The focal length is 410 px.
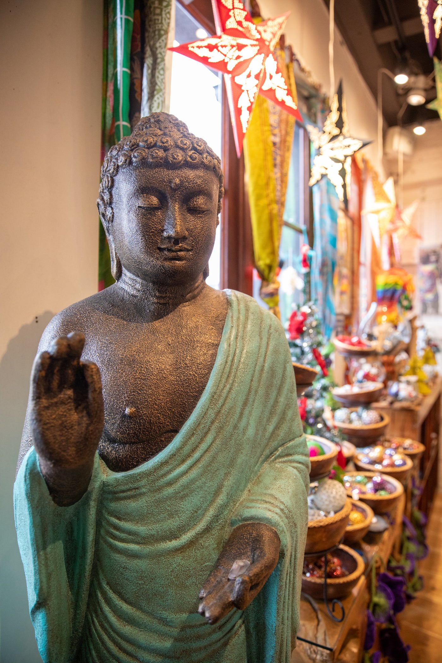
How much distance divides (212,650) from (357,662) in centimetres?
84

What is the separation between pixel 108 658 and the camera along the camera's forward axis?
74cm

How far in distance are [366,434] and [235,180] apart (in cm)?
162

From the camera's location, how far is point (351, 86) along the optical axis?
4.22 meters

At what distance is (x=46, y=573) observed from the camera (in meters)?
0.71

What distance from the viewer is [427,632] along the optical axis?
6.97ft

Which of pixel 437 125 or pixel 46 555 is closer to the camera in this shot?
pixel 46 555

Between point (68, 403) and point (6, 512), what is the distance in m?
0.69

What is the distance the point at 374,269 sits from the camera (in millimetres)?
5488

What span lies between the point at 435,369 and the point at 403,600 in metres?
3.80

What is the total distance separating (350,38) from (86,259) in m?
3.96

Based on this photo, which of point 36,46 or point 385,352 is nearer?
point 36,46

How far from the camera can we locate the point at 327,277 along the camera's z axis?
10.7ft

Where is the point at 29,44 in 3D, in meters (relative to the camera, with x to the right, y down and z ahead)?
(-0.53, -0.80, 1.14)

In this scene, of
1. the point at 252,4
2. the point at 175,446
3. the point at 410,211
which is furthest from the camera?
the point at 410,211

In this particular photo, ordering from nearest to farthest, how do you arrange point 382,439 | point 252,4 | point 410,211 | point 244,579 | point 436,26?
point 244,579
point 436,26
point 252,4
point 382,439
point 410,211

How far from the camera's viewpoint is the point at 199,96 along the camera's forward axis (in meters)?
2.03

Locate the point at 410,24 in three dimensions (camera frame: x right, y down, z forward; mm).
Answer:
(1717, -2780, 3736)

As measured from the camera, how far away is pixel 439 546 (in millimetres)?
3053

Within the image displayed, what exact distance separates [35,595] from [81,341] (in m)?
0.46

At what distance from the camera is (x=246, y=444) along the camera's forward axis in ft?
2.65

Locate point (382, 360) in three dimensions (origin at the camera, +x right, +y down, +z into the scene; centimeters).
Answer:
(138, 25, 353)

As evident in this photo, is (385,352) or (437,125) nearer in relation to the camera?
(385,352)
